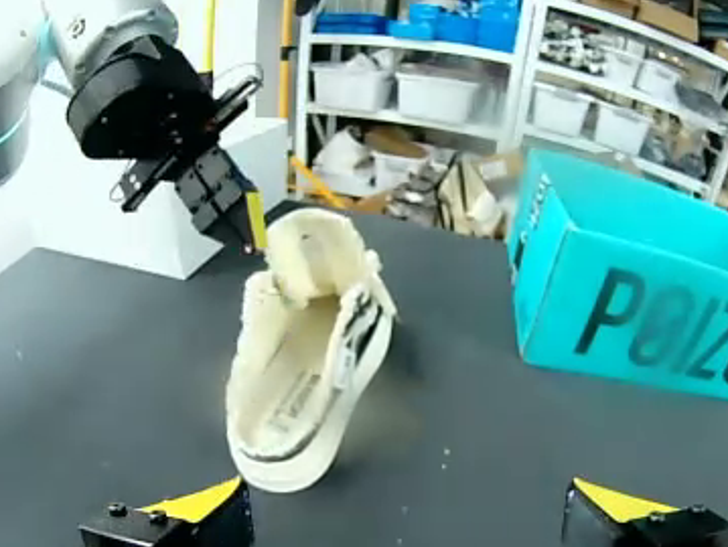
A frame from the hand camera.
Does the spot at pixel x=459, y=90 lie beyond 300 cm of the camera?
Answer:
no
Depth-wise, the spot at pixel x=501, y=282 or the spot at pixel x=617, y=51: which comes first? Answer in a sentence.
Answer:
Of the spot at pixel x=501, y=282 and the spot at pixel x=617, y=51, the one in front from the camera's view is the spot at pixel x=501, y=282.
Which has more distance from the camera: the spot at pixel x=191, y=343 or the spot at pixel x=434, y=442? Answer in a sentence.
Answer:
Measured from the camera, the farther of the spot at pixel x=434, y=442 and the spot at pixel x=191, y=343 is the spot at pixel x=191, y=343.
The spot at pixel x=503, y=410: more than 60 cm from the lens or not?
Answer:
no
